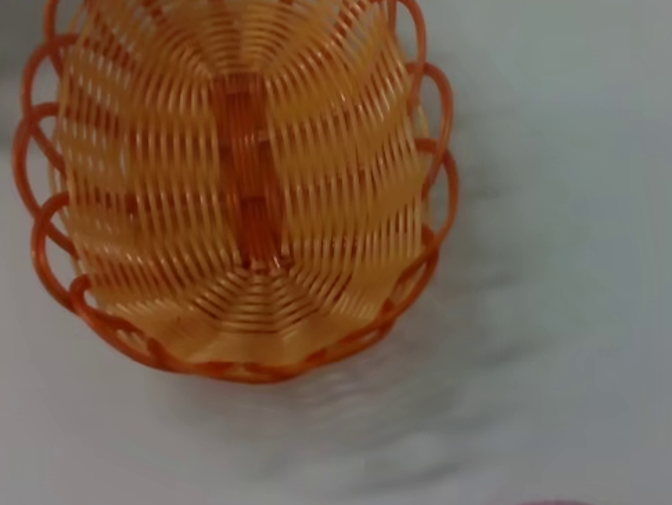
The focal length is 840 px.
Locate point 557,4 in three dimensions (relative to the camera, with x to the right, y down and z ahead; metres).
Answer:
(0.086, -0.096, 0.325)

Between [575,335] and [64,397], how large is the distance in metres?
0.16

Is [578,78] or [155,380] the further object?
[578,78]

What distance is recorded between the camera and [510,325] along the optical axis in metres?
0.26

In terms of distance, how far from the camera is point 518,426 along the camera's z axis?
0.820 feet

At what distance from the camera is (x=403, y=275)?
0.781 feet

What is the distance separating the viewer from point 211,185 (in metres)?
0.28

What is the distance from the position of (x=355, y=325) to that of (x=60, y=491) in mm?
96

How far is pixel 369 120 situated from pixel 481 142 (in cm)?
4.5

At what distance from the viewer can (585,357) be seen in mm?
259

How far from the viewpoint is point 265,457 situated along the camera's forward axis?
0.25m

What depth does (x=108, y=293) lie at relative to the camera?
0.24 meters

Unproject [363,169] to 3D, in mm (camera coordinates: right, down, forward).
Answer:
(9, -27, 272)

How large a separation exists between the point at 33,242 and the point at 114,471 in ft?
0.23

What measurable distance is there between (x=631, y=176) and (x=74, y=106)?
0.18 metres

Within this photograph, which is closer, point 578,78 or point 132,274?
point 132,274

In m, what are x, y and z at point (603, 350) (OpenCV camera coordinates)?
(0.084, 0.031, 0.260)

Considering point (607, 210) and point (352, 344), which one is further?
point (607, 210)

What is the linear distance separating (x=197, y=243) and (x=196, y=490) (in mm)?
75

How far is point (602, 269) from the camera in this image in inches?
10.75

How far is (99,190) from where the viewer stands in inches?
10.16
